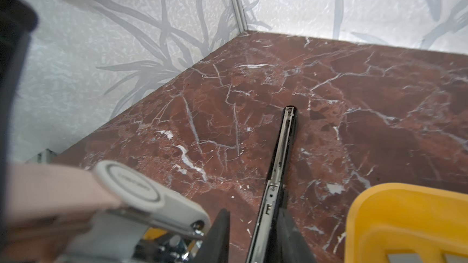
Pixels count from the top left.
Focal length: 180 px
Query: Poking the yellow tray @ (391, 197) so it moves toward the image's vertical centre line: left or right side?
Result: right
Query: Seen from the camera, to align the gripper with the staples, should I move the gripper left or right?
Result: right
